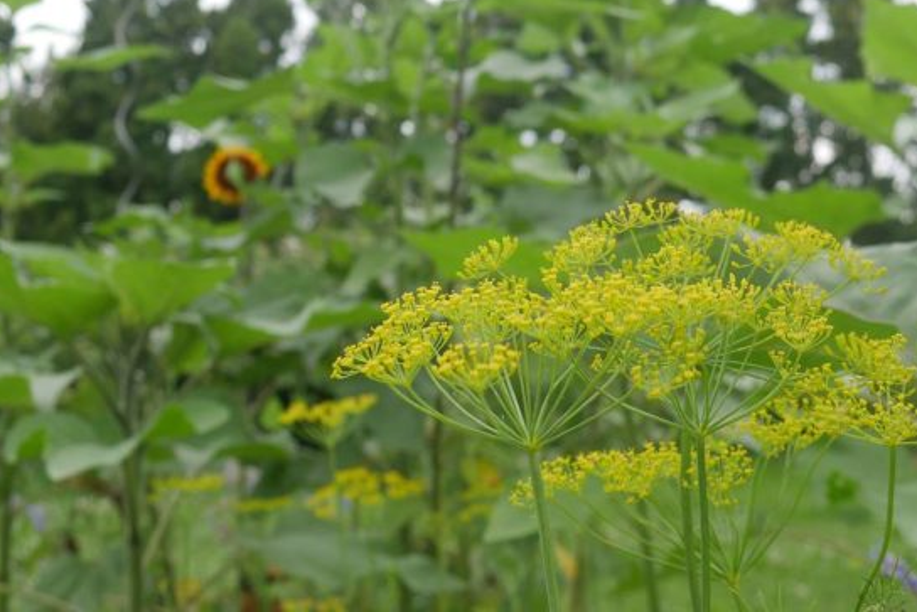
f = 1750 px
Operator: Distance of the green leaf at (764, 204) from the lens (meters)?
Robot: 1.120m
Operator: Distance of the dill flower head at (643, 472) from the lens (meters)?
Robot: 0.643m
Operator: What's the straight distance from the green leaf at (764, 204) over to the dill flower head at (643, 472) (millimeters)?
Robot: 497mm
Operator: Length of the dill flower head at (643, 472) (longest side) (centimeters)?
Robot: 8.9cm
